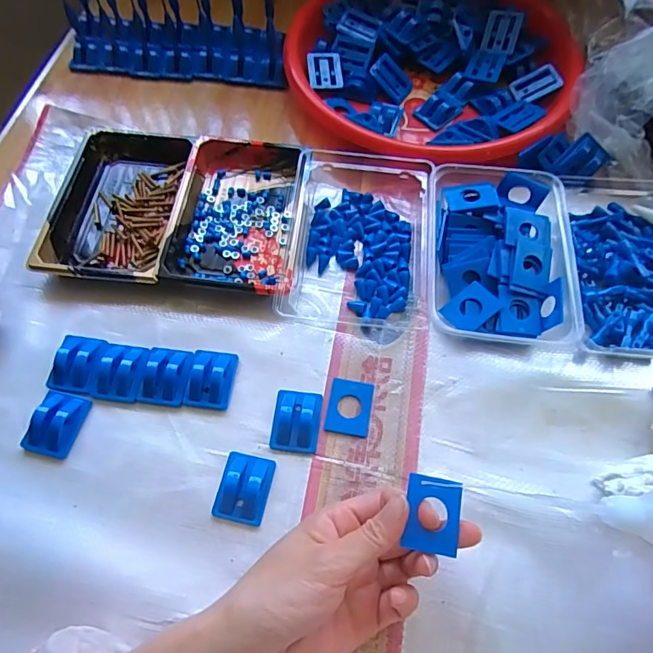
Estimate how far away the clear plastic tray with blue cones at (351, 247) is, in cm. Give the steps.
Opposite edges: (372, 158), (335, 331)
True size ≈ 15.3 cm
Size in the image = √((372 − 335)² + (331 − 158)²) = 177 px
Focal length ≈ 480 px
Distance = focal length × true size / size in the image = 480 × 15.3 / 177 = 41.5 cm
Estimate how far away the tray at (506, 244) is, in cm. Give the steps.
Opposite edges: (506, 170), (506, 342)
True size ≈ 14.3 cm
Size in the image = 342 − 170 = 172 px
Distance = focal length × true size / size in the image = 480 × 14.3 / 172 = 39.9 cm
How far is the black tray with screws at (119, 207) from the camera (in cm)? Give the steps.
Opposite edges: (128, 131), (89, 278)
True size ≈ 13.6 cm
Size in the image = √((128 − 89)² + (278 − 131)²) = 152 px
Distance = focal length × true size / size in the image = 480 × 13.6 / 152 = 42.9 cm
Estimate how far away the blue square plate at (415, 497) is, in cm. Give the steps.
Opposite edges: (437, 478), (428, 554)
True size ≈ 4.4 cm
Size in the image = √((437 − 428)² + (554 − 478)²) = 77 px
Distance = focal length × true size / size in the image = 480 × 4.4 / 77 = 27.4 cm
